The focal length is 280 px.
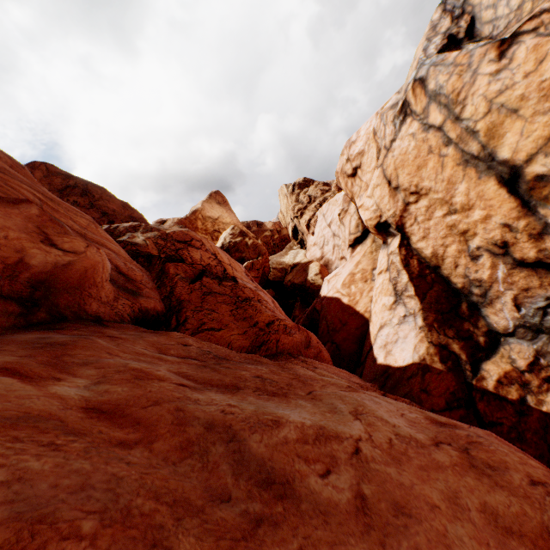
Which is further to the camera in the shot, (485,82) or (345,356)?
(345,356)

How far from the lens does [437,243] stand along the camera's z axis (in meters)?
14.7

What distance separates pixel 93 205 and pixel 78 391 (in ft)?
118

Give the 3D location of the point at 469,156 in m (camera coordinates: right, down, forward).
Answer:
(8.68, -5.27, 12.26)

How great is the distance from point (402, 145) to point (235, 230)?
104ft

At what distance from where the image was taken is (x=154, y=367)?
18.1 ft

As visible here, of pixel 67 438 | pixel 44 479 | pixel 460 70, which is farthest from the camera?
pixel 460 70

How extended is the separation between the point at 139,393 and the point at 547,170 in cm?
1481

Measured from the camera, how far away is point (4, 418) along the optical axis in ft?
9.11

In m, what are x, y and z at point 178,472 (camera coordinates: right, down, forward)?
(-1.14, 2.33, 3.24)

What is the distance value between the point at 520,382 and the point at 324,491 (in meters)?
13.3

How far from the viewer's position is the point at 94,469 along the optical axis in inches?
106

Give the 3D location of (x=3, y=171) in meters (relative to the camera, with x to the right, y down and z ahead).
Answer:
(-12.24, -4.66, 12.38)

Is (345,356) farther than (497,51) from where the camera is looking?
Yes

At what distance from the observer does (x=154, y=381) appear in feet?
15.8

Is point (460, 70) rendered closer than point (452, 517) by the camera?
No

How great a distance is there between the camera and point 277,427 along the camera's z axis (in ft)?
14.3

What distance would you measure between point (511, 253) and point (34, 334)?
1701 cm

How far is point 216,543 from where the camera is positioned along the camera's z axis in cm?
255

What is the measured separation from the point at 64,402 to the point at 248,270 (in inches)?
1443

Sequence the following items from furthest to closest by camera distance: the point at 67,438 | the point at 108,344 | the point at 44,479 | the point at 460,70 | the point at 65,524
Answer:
the point at 460,70 → the point at 108,344 → the point at 67,438 → the point at 44,479 → the point at 65,524

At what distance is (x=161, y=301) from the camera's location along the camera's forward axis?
15.1m

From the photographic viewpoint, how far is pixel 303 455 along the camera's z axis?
3.97m
